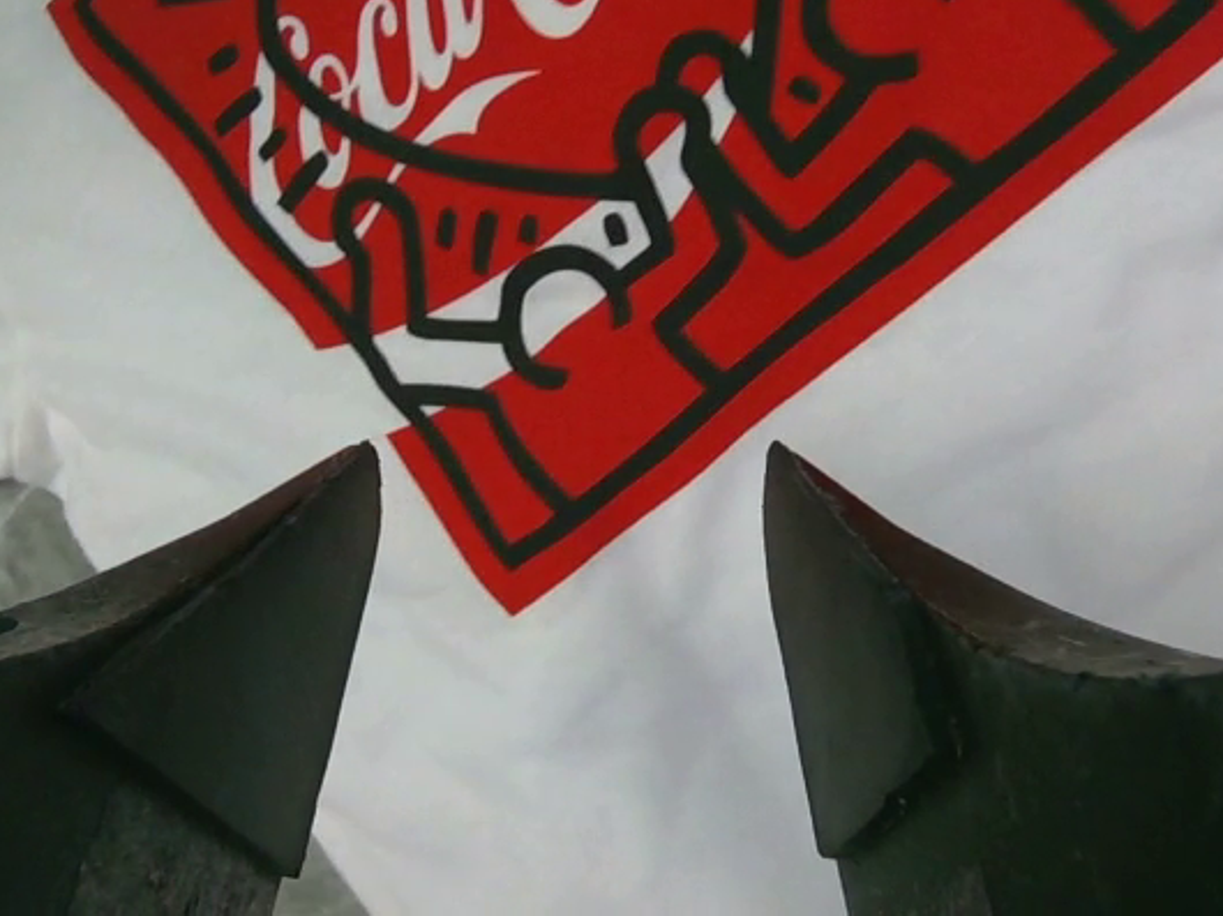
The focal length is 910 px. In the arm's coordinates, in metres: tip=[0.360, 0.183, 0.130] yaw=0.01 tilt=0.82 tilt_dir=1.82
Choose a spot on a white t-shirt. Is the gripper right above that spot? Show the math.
White t-shirt: pixel (1004, 280)
Going straight down, the gripper lands at: (680, 389)
Gap right in the picture ≈ 0.084 m
Gap up in the picture ≈ 0.031 m
Picture right, in the arm's axes = (cos(yaw), sin(yaw)) = (cos(0.01), sin(0.01)) = (1.000, 0.010)
Picture up, in the arm's axes = (-sin(yaw), cos(yaw)) = (-0.010, 1.000)
Move = gap right × picture right + gap up × picture up = 0.084 × (1.000, 0.010) + 0.031 × (-0.010, 1.000) = (0.084, 0.032) m
New position = tip + move = (0.360, 0.183) + (0.084, 0.032) = (0.444, 0.215) m
Length of the move = √(0.084² + 0.032²) = 0.090 m
Lined up (within 0.02 m)? 0.090 ≥ 0.02, so no
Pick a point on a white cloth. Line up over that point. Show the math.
White cloth: pixel (1085, 418)
Going straight down, the gripper lands at: (680, 389)
Gap right in the picture ≈ 0.105 m
Gap up in the picture ≈ -0.004 m
Picture right, in the arm's axes = (cos(yaw), sin(yaw)) = (cos(0.01), sin(0.01)) = (1.000, 0.010)
Picture up, in the arm's axes = (-sin(yaw), cos(yaw)) = (-0.010, 1.000)
Move = gap right × picture right + gap up × picture up = 0.105 × (1.000, 0.010) + (-0.004) × (-0.010, 1.000) = (0.105, -0.003) m
New position = tip + move = (0.360, 0.183) + (0.105, -0.003) = (0.465, 0.180) m
Length of the move = √(0.105² + (-0.003)²) = 0.105 m
Lined up already (within 0.02 m)? 0.105 ≥ 0.02, so no
